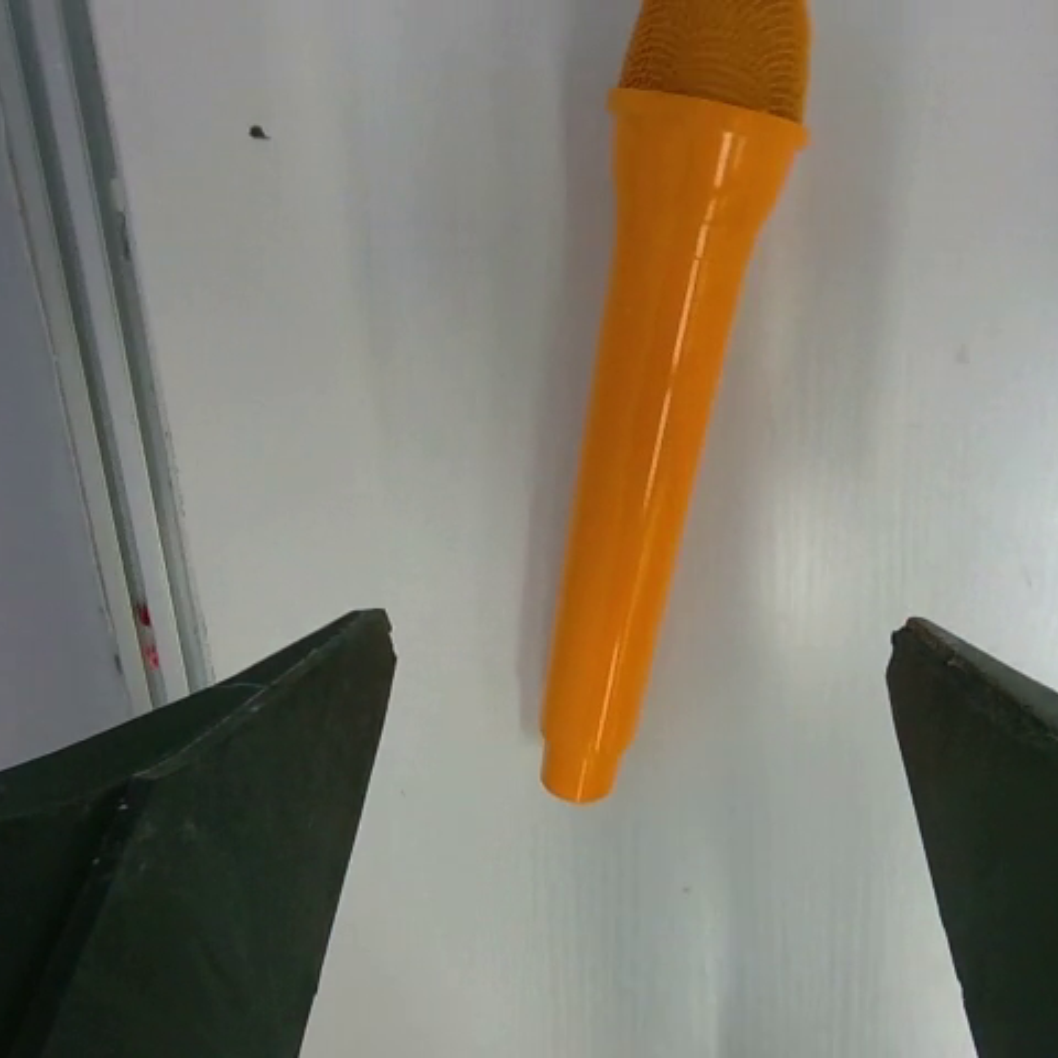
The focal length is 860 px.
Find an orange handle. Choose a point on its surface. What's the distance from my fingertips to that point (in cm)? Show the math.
Where the fingertips would meet: at (633, 641), depth ≈ 14.9 cm
Orange handle: at (697, 164), depth ≈ 20.0 cm
Forward = object depth - fingertip depth = 20.0 - 14.9 = 5.1 cm
Right of the fingertips ≈ 1.5 cm
Down from the fingertips ≈ -10.5 cm
Straight-line distance = √(forward² + right² + down²) = √(5.1² + 1.5² + (-10.5)²) = 11.8 cm
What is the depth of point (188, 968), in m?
0.086
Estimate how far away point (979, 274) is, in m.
0.242
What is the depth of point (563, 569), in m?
0.259
